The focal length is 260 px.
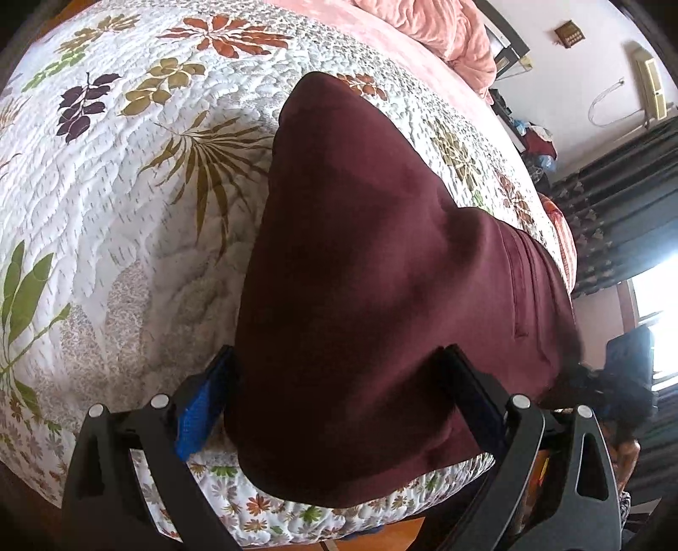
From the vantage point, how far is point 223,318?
0.412ft

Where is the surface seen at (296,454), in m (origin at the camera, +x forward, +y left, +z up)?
(0.080, 0.016, -0.065)

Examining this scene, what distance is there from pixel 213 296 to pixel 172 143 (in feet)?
0.36

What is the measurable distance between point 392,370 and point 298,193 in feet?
0.27

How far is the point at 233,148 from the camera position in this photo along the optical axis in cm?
15.4

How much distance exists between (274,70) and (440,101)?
42.3 cm

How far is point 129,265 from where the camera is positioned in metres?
0.10

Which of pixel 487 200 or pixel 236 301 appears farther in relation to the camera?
pixel 487 200

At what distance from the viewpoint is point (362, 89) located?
0.27 m

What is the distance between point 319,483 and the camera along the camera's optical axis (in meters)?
0.08

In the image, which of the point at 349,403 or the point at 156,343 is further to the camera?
the point at 156,343

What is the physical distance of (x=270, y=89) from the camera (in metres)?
0.19

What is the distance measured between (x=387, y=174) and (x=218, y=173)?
0.10 metres

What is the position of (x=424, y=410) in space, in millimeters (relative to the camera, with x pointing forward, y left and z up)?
(95, -35, -55)

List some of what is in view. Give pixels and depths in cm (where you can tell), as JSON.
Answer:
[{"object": "maroon pants", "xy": [373, 271], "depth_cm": 9.8}, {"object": "pink blanket", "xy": [428, 30]}, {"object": "floral quilt", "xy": [106, 203]}]

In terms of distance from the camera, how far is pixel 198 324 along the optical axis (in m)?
0.12

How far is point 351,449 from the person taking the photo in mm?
81

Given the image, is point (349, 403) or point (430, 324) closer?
point (349, 403)
